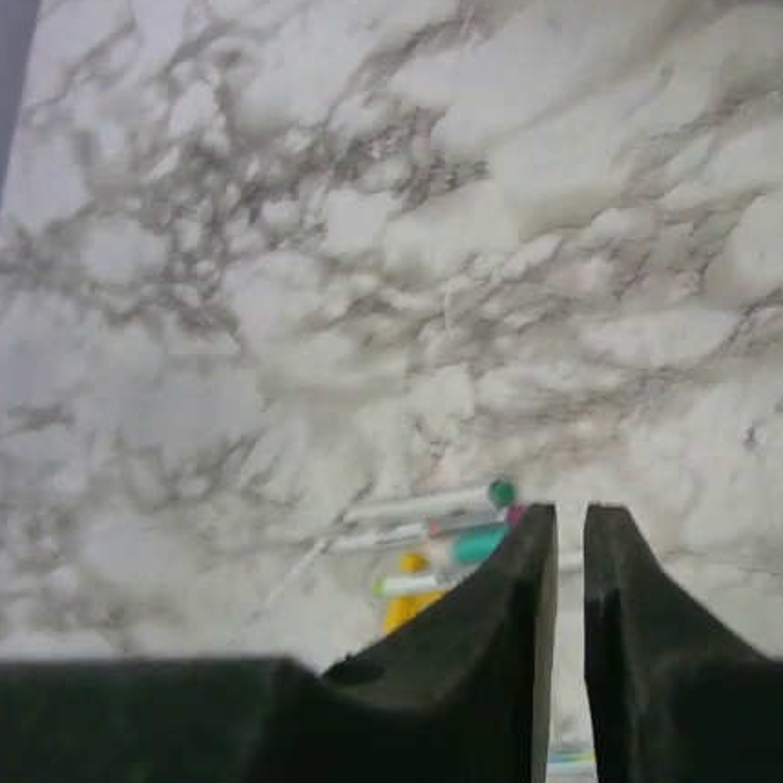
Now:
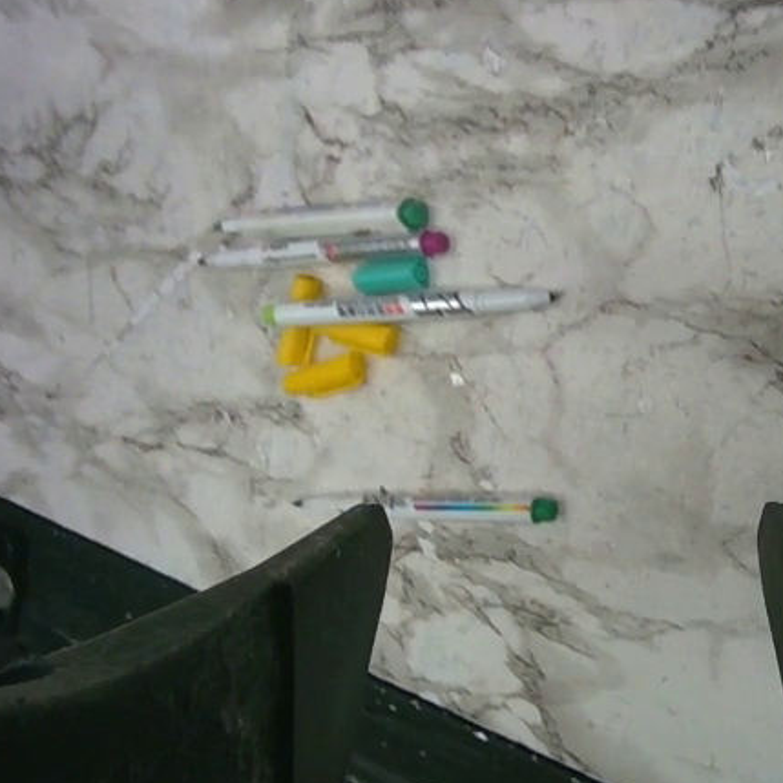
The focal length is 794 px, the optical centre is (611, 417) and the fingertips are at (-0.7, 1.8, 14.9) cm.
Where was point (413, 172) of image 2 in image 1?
[500, 459]
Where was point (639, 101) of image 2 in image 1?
[680, 386]
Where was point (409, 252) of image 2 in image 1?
[497, 525]
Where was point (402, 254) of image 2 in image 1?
[491, 527]
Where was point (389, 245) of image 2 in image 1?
[480, 521]
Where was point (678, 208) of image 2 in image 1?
[720, 467]
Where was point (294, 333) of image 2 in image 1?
[399, 603]
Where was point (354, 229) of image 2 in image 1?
[452, 509]
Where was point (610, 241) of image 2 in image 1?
[666, 500]
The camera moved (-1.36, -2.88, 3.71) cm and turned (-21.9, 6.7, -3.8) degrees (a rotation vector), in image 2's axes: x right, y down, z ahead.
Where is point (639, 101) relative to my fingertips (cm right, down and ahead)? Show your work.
In image 1: (680, 386)
Lens distortion: small
With the camera's turn undone = (680, 386) rotated by (21.9, -6.7, 3.8) degrees = (601, 64)
Shift in x = 601 - 639 = -38 px
Pixels from centre = 601 - 611 = -10 px
Depth = (focal length * move right - pixels from centre * move ahead) / shift = (794 * (-1.36) - (-10) * 3.71) / (-38) = (-1079.84 - (-37.1)) / (-38) = -1042.74 / (-38) = 27.4 cm
Right of the camera = (x - centre x) * depth / focal length = (639 - 611) * 27.4 / 794 = 1.0 cm
Down from the camera = (y - centre y) * depth / focal length = (101 - 417) * 27.4 / 794 = -10.9 cm
Offset = (right, down, depth) - fingertips = (1.0, -10.9, 27.4) - (-0.7, 1.8, 14.9) = (1.7, -12.7, 12.5) cm
Between the fingers? no
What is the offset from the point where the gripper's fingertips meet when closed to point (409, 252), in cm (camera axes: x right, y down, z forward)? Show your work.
In image 1: (497, 525)
Lens distortion: small
With the camera's turn undone = (497, 525) rotated by (21.9, -6.7, 3.8) degrees = (398, 204)
Shift in y = 204 - 252 = -48 px
Pixels from centre = 204 - 417 = -213 px
Depth = (focal length * move down - pixels from centre * move ahead) / shift = (794 * (-2.88) - (-213) * 3.71) / (-48) = (-2286.72 - (-790.23)) / (-48) = -1496.49 / (-48) = 31.2 cm
Right of the camera = (x - centre x) * depth / focal length = (409 - 611) * 31.2 / 794 = -7.9 cm
Down from the camera = (y - centre y) * depth / focal length = (252 - 417) * 31.2 / 794 = -6.5 cm
Offset = (right, down, depth) - fingertips = (-7.9, -6.5, 31.2) - (-0.7, 1.8, 14.9) = (-7.2, -8.3, 16.3) cm
Between the fingers? no
